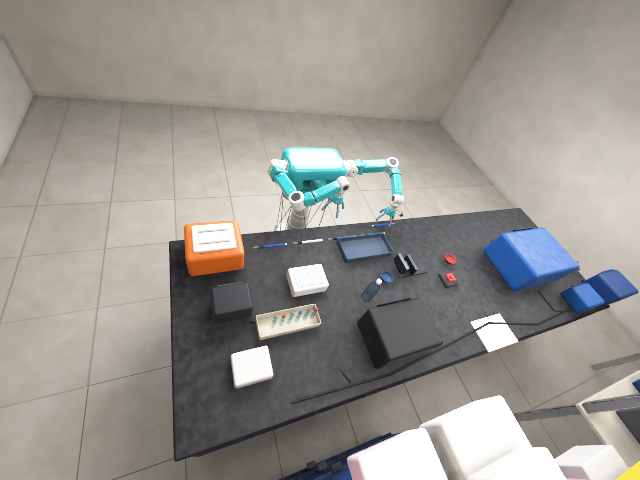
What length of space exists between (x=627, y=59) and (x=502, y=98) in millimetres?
1415

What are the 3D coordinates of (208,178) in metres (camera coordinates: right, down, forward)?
(-1.264, -0.697, 3.183)

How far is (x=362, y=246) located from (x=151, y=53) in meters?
3.479

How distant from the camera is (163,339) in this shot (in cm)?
209.7

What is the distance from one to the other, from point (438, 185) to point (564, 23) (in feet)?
7.994

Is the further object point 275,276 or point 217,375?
point 275,276

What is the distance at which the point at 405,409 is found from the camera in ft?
7.258

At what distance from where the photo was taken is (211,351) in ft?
4.522

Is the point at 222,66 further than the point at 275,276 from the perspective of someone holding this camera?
Yes

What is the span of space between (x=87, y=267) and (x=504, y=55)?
595.4 cm

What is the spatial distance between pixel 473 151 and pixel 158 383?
5484 millimetres

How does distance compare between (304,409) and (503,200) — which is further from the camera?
(503,200)

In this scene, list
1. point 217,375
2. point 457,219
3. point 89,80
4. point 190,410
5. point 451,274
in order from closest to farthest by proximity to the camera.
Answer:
point 190,410, point 217,375, point 451,274, point 457,219, point 89,80

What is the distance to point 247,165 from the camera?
11.388 ft

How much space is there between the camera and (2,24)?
9.125 ft

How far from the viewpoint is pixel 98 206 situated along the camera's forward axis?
263.3 centimetres

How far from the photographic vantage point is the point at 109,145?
312.1 cm

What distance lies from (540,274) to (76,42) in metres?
4.935

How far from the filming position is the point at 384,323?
1474 mm

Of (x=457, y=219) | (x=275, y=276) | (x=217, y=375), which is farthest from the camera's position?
(x=457, y=219)

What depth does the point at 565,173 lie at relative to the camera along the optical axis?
12.240 ft

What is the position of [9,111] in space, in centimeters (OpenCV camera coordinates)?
(-314.3, -130.1, 284.2)

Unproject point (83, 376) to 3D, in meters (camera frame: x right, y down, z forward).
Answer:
(-1.561, 0.901, 1.852)
